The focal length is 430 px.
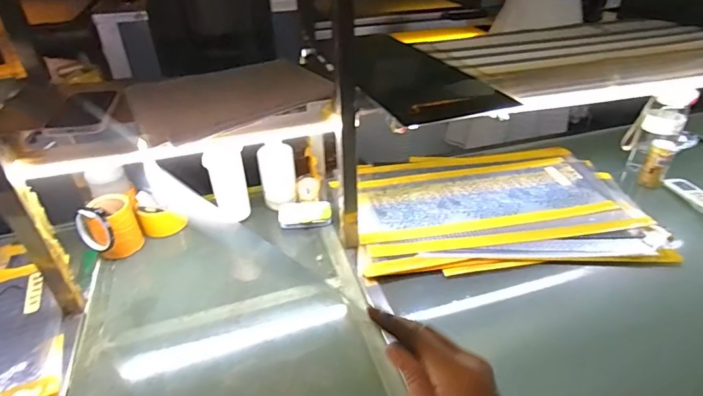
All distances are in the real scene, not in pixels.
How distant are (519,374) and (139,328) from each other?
2.047 ft

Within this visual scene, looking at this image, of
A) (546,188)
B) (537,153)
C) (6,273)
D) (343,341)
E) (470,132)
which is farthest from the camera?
(470,132)

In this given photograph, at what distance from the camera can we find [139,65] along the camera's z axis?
1538 mm

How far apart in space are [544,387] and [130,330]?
0.668m

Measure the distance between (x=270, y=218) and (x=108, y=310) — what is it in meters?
0.358

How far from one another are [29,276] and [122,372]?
0.290 metres

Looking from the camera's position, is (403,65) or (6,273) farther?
(403,65)

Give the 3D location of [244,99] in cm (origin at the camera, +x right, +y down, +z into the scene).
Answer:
(-21.2, -19.4, 86.0)

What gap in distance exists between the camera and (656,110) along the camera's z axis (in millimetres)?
1015

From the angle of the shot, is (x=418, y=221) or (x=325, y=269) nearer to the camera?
(x=325, y=269)

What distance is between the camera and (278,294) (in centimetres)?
76.0

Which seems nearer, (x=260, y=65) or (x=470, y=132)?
(x=260, y=65)

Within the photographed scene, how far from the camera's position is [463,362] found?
30.4 cm

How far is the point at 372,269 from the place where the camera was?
81.8 cm

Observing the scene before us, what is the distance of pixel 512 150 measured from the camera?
3.913 ft

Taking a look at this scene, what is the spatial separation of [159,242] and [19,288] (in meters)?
0.241

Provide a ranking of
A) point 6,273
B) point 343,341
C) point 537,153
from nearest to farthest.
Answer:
point 343,341 → point 6,273 → point 537,153

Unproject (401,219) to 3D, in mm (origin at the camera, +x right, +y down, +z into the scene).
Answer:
(107, 47, 929)

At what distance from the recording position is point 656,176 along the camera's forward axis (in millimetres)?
1018

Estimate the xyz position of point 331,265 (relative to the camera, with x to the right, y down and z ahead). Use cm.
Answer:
(-3.8, 13.0, 83.0)

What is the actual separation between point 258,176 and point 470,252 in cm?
47.1

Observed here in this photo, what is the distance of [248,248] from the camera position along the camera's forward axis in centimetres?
96.8

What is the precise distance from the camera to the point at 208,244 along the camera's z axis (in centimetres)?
94.3
